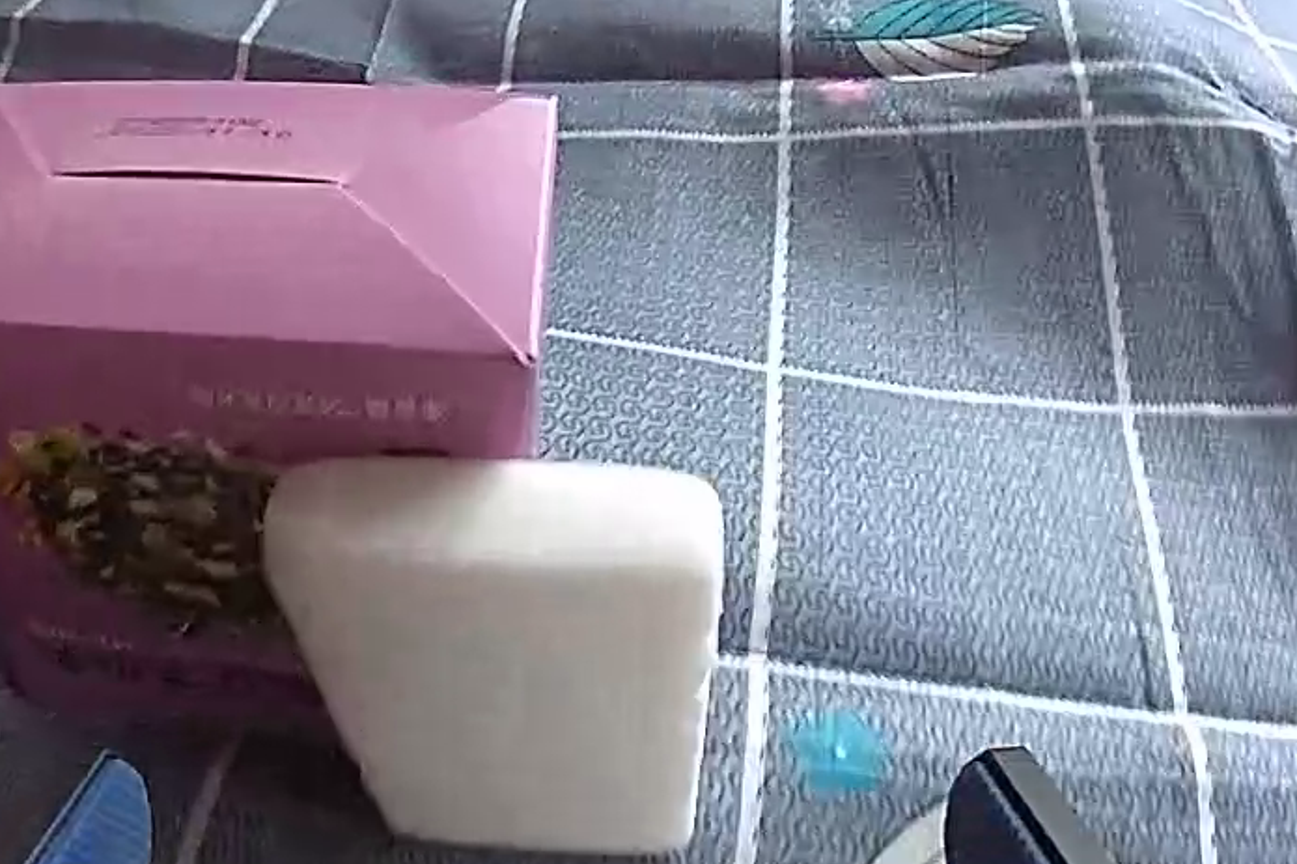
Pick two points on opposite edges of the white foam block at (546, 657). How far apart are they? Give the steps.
True span ≈ 5.8 cm
Endpoints: (301, 653), (717, 660)
Span in the image = sqrt((717 - 301)^2 + (660 - 653)^2) = 416 px
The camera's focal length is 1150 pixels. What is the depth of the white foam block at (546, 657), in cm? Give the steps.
Depth = focal length * true span / span in the image = 1150 * 5.8 / 416 = 16.0 cm
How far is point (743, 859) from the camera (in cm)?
21.2
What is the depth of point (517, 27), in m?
0.43
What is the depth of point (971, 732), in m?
0.23
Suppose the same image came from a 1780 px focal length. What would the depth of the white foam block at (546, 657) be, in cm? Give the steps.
Depth = focal length * true span / span in the image = 1780 * 5.8 / 416 = 24.8 cm
